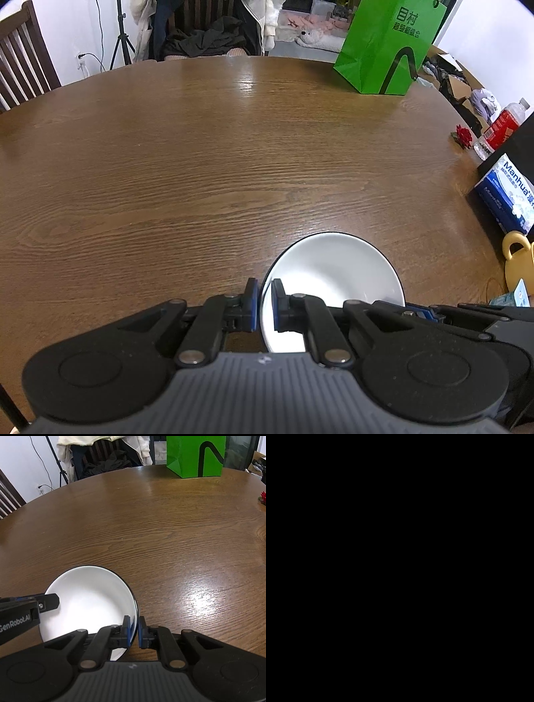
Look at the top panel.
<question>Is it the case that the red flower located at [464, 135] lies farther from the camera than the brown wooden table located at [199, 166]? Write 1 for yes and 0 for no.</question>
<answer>1</answer>
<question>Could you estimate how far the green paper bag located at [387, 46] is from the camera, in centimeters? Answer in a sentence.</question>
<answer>The green paper bag located at [387, 46] appears at a camera distance of 33.4 cm.</answer>
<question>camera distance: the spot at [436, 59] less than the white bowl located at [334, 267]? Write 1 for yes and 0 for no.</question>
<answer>0</answer>
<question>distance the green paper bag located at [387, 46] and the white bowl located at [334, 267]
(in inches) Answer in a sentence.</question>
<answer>The segment joining the green paper bag located at [387, 46] and the white bowl located at [334, 267] has a length of 16.7 in.</answer>
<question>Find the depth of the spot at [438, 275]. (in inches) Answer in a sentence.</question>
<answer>Along the camera's viewing axis, the spot at [438, 275] is 10.6 in out.</answer>
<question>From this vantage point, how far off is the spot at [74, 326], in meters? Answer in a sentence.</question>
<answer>Seen from the camera, the spot at [74, 326] lies at a depth of 0.173 m.</answer>
